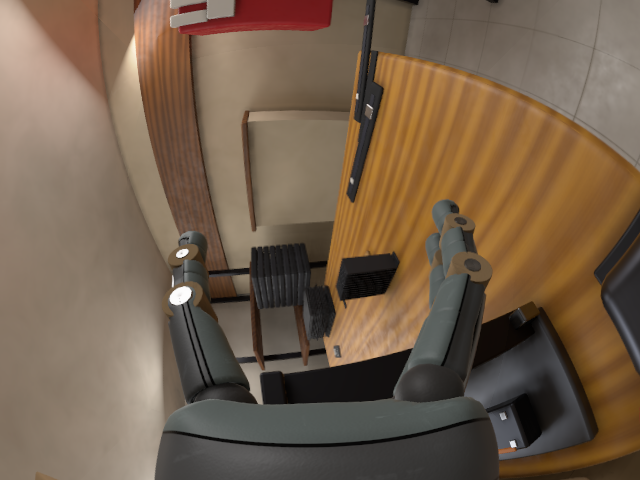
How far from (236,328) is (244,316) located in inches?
7.52

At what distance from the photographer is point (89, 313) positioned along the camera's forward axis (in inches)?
41.60

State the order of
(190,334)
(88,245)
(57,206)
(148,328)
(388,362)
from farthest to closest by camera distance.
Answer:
1. (148,328)
2. (88,245)
3. (57,206)
4. (388,362)
5. (190,334)

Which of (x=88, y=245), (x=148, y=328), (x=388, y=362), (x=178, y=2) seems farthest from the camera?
(x=148, y=328)

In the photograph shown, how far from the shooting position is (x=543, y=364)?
182mm

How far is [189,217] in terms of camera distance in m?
2.070

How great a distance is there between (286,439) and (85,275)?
1.827 m

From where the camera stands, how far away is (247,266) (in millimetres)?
2782

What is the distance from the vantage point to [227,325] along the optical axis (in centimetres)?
277.5

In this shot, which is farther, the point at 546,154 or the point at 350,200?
the point at 350,200

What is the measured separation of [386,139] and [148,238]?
2.419m

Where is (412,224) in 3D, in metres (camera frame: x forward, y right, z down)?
(0.513, 0.199, -0.033)

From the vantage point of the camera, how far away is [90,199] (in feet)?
3.818

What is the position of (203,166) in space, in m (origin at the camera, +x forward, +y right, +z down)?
(1.786, -0.929, -0.586)

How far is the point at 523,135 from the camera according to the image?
0.217 metres

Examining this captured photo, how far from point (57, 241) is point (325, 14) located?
71.13 inches

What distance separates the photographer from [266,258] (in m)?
2.013

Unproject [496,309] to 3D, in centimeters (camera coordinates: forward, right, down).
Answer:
(28.9, 25.5, 10.0)

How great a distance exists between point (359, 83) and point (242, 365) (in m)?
2.766

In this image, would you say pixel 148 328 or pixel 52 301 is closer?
pixel 52 301

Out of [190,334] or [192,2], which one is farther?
[192,2]

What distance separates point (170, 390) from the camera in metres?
1.937

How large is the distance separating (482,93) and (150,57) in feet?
6.186
